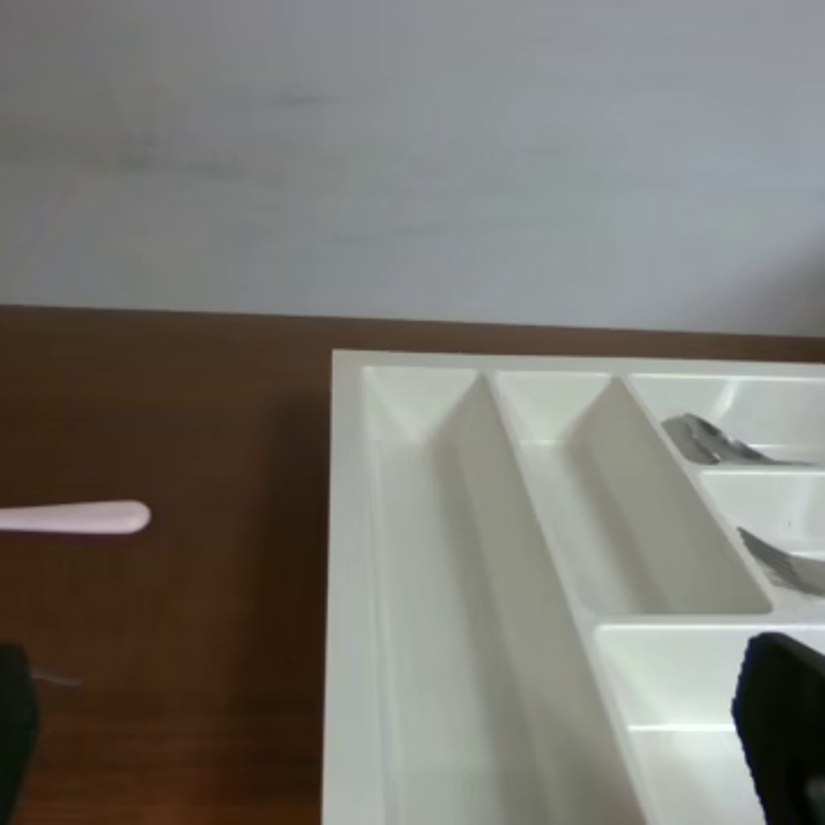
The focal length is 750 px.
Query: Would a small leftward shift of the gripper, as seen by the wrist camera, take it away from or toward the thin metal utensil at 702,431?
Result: Away from
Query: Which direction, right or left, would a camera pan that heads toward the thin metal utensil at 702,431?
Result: Right
